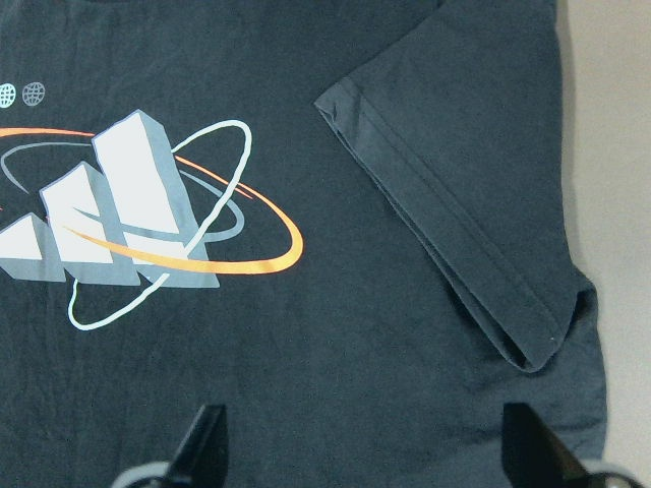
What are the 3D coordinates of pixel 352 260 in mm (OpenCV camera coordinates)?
(15, 11, 274)

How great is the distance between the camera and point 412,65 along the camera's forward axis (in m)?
0.275

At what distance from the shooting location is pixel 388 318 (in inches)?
10.49

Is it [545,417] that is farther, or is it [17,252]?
[17,252]

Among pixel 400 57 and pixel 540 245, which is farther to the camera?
pixel 400 57

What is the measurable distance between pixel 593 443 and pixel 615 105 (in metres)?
0.187

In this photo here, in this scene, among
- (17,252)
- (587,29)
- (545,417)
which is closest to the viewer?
(545,417)

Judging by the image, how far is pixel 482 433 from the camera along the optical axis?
0.823 ft

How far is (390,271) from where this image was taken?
0.883 ft

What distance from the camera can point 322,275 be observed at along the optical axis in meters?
0.277

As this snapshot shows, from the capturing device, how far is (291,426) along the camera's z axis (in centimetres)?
27.0

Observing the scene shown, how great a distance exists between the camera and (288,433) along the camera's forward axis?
0.270 metres

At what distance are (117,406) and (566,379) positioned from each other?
26.3cm

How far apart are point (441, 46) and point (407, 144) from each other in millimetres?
62

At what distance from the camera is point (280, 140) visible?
0.956 ft

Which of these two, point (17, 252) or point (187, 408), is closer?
point (187, 408)

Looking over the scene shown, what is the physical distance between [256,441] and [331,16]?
0.263 meters

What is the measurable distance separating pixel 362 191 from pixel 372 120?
0.138 ft

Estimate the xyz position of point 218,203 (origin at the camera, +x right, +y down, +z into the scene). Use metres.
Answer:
(-0.068, -0.024, 0.295)

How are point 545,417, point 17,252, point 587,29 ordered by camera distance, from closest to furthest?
point 545,417, point 587,29, point 17,252

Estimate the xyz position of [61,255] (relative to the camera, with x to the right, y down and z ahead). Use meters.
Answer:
(-0.177, 0.009, 0.314)

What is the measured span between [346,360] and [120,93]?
0.232 meters

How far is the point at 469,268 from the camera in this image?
252 mm
